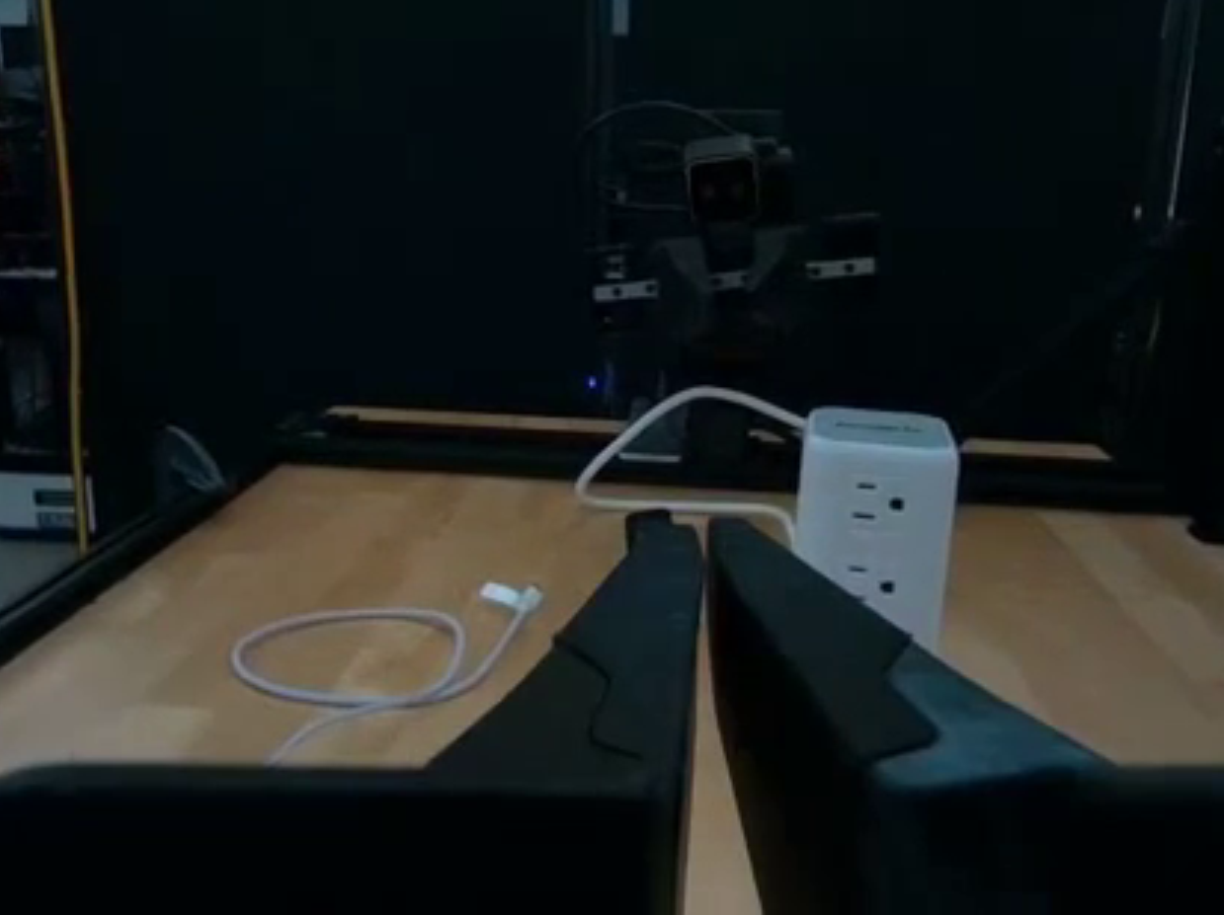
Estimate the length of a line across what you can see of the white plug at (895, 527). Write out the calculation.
Real size ≈ 6.2 cm
Endpoints: (799, 519), (950, 533)
Size in pixels = sqrt((950 - 799)^2 + (533 - 519)^2) = 152 px
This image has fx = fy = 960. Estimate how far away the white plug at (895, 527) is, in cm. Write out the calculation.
Distance from the camera = focal length * real size / size in pixels = 960 * 6.2 / 152 = 39.2 cm
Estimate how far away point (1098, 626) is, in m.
0.573
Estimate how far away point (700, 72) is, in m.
1.158
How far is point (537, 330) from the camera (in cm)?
125.5
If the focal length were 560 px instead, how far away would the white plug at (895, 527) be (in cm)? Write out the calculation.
Distance from the camera = focal length * real size / size in pixels = 560 * 6.2 / 152 = 22.8 cm
